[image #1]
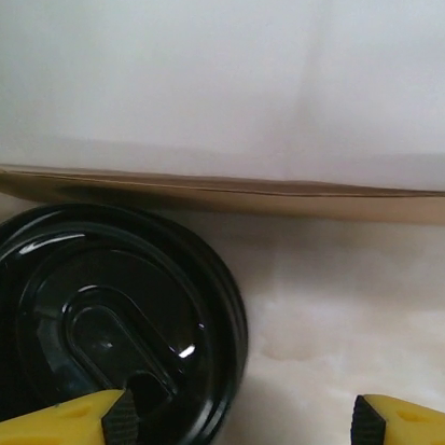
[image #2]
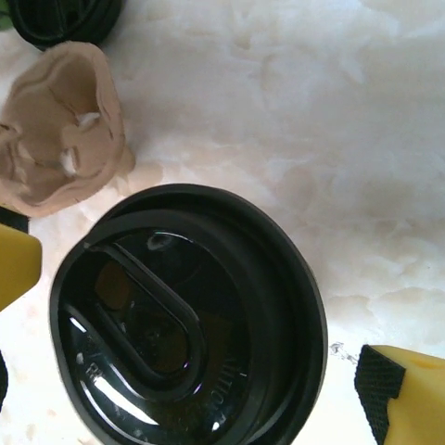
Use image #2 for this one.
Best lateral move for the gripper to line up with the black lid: left.
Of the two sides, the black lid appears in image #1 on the left.
